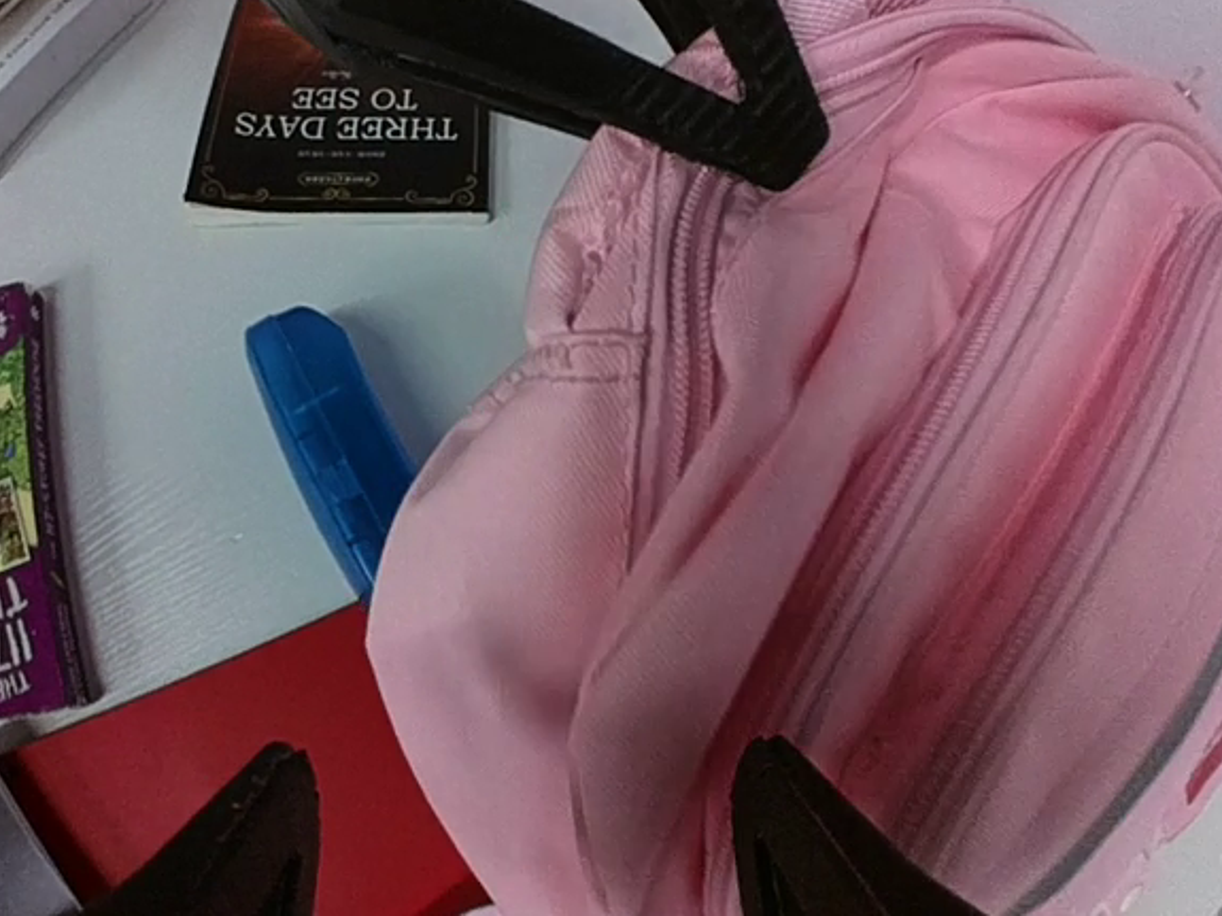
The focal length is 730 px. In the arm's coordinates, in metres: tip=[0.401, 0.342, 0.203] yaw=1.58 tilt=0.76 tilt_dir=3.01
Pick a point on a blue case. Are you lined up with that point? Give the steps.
Blue case: pixel (351, 468)
Spot straight below the gripper: (475, 675)
Offset right in the image ≈ -0.046 m
Offset up in the image ≈ 0.074 m
Image right, in the arm's axes = (cos(yaw), sin(yaw)) = (cos(1.58), sin(1.58)) = (-0.009, 1.000)
Image up, in the arm's axes = (-sin(yaw), cos(yaw)) = (-1.000, -0.009)
Move = offset right * image right + offset up * image up = -0.046 * (-0.009, 1.000) + 0.074 * (-1.000, -0.009) = (-0.074, -0.047) m
Goal = tip + move = (0.401, 0.342) + (-0.074, -0.047) = (0.327, 0.295) m
Length of the move = sqrt((-0.074)^2 + (-0.047)^2) = 0.088 m
Lined up (within 0.02 m)? 0.088 >= 0.02, so no
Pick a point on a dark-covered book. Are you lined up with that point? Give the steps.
Dark-covered book: pixel (300, 139)
Spot straight below the gripper: (475, 675)
Offset right in the image ≈ -0.092 m
Offset up in the image ≈ 0.246 m
Image right, in the arm's axes = (cos(yaw), sin(yaw)) = (cos(1.58), sin(1.58)) = (-0.009, 1.000)
Image up, in the arm's axes = (-sin(yaw), cos(yaw)) = (-1.000, -0.009)
Move = offset right * image right + offset up * image up = -0.092 * (-0.009, 1.000) + 0.246 * (-1.000, -0.009) = (-0.245, -0.094) m
Goal = tip + move = (0.401, 0.342) + (-0.245, -0.094) = (0.156, 0.248) m
Length of the move = sqrt((-0.245)^2 + (-0.094)^2) = 0.262 m
Lined up (within 0.02 m)? 0.262 >= 0.02, so no
